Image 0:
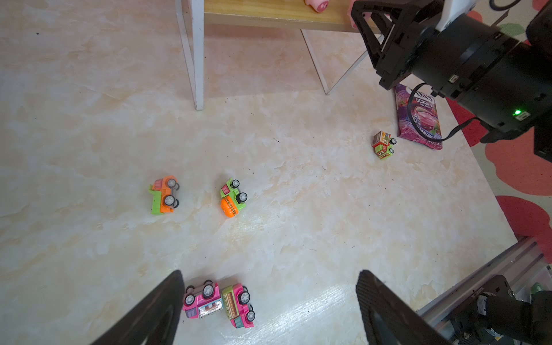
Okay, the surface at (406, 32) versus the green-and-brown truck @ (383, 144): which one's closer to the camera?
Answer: the surface at (406, 32)
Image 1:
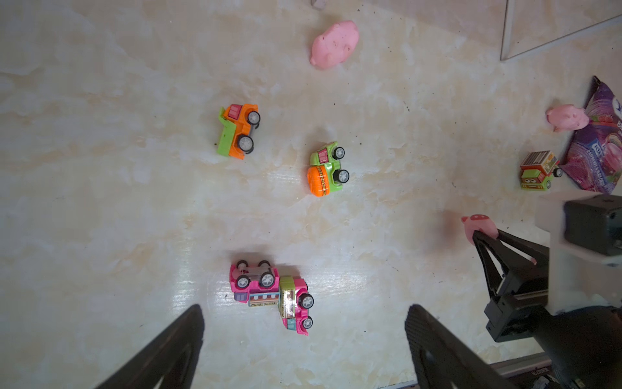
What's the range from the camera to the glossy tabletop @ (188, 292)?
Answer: 21.2 centimetres
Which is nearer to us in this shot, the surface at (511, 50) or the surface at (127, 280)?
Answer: the surface at (127, 280)
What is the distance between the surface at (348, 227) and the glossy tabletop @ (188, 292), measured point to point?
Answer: 17.9 centimetres
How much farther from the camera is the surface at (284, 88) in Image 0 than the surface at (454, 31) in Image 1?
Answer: 13.0 centimetres
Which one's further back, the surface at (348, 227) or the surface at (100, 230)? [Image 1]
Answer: the surface at (348, 227)
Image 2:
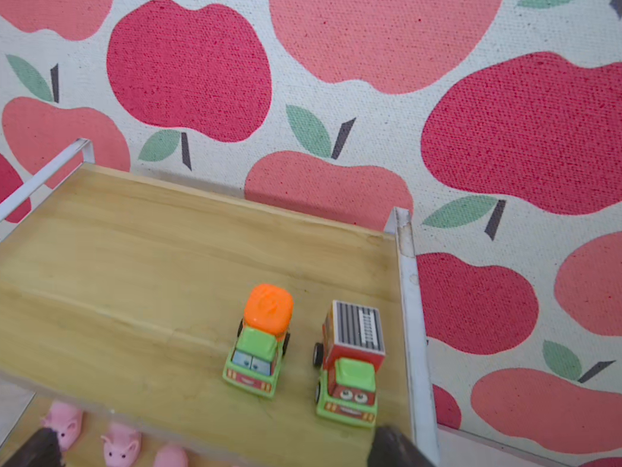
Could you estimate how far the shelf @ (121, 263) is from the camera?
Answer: 26.3 centimetres
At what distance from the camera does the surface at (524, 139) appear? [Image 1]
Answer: 33.8 centimetres
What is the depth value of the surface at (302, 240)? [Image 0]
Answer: 32.7 centimetres
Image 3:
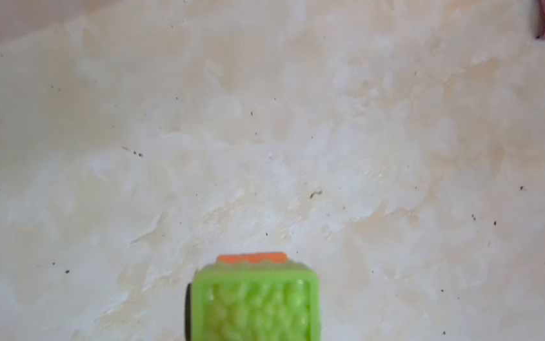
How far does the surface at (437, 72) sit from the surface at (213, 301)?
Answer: 29.1 centimetres
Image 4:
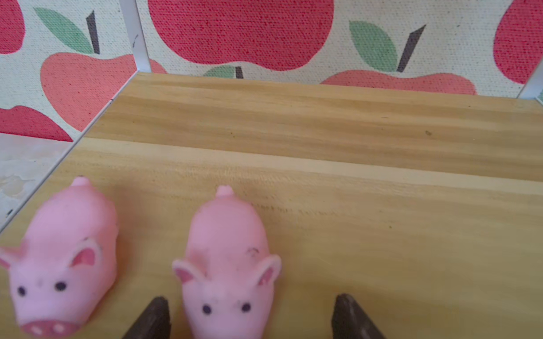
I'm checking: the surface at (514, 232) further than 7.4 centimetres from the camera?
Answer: yes
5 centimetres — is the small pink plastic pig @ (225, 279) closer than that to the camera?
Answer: no
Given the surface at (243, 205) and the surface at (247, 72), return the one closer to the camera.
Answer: the surface at (243, 205)
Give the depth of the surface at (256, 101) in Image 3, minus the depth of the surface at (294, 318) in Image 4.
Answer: 19.1 centimetres
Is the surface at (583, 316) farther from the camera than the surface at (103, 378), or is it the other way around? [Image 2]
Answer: the surface at (583, 316)
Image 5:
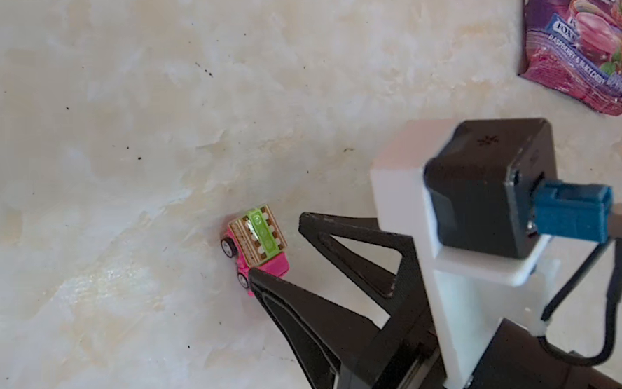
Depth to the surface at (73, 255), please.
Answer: 25.3 centimetres
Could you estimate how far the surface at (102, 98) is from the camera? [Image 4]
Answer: 36.4 centimetres
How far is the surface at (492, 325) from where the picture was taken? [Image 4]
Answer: 11.3 centimetres
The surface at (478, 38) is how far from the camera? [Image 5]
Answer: 48.5 centimetres
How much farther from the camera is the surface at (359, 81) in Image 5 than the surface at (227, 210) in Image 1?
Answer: 18.0 centimetres
